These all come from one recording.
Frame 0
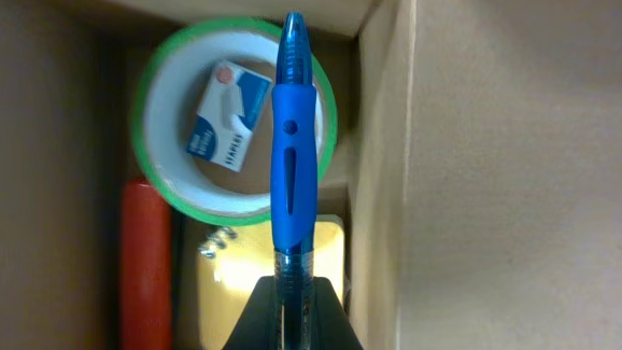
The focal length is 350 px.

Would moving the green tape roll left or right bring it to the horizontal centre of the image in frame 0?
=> right
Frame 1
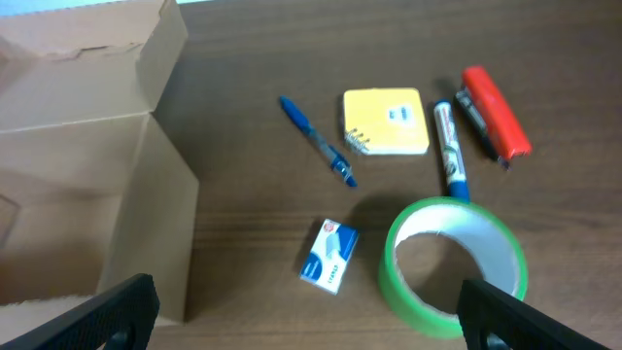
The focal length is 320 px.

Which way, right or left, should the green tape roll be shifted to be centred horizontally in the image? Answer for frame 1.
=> left
